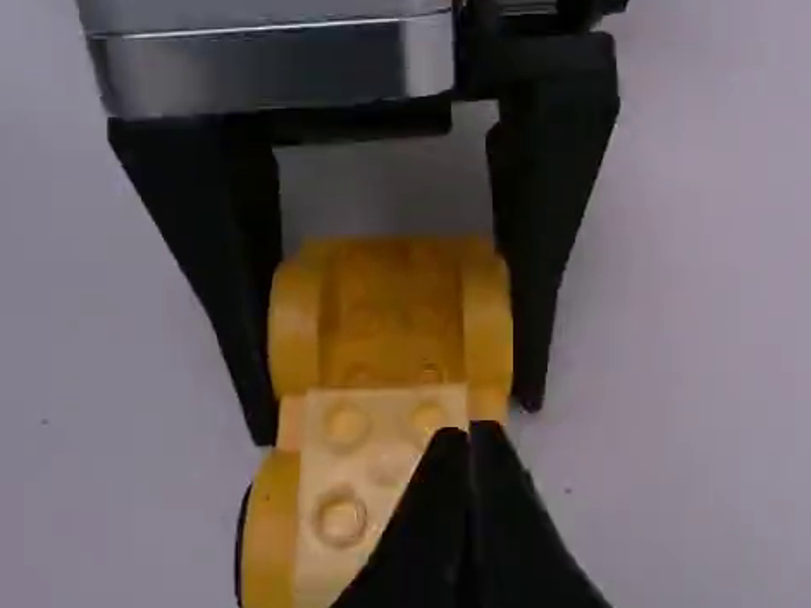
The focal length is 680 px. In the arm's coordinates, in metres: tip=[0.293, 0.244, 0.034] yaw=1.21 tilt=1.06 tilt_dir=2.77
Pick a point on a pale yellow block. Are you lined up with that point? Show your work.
Pale yellow block: pixel (346, 484)
Where the gripper would land if lowered straight down: (468, 549)
Error right in the image ≈ -0.024 m
Error up in the image ≈ 0.007 m
Image right, in the arm's axes = (cos(yaw), sin(yaw)) = (cos(1.21), sin(1.21)) = (0.353, 0.936)
Image up, in the arm's axes = (-sin(yaw), cos(yaw)) = (-0.936, 0.353)
Move = error right * image right + error up * image up = -0.024 * (0.353, 0.936) + 0.007 * (-0.936, 0.353) = (-0.015, -0.020) m
Target = tip + move = (0.293, 0.244) + (-0.015, -0.020) = (0.278, 0.224) m
Length of the move = sqrt((-0.015)^2 + (-0.020)^2) = 0.025 m
Lined up (within 0.02 m)? 0.025 >= 0.02, so no
